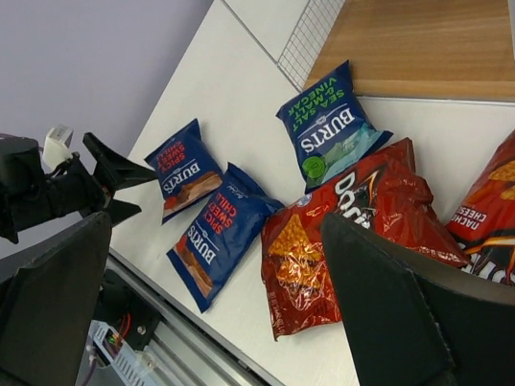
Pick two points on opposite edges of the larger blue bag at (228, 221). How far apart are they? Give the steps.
Physical size ≈ 18.7 cm
Opposite edges: (184, 282), (256, 184)
Size in the image = √((256 - 184)² + (282 - 184)²) = 122 px
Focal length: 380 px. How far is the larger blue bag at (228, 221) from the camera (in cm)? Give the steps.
Distance from the camera = focal length × physical size / size in the image = 380 × 18.7 / 122 = 58.2 cm
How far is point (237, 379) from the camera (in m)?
0.464
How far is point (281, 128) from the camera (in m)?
0.605
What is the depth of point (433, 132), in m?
0.438
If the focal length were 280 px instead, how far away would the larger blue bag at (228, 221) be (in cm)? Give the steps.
Distance from the camera = focal length × physical size / size in the image = 280 × 18.7 / 122 = 42.9 cm
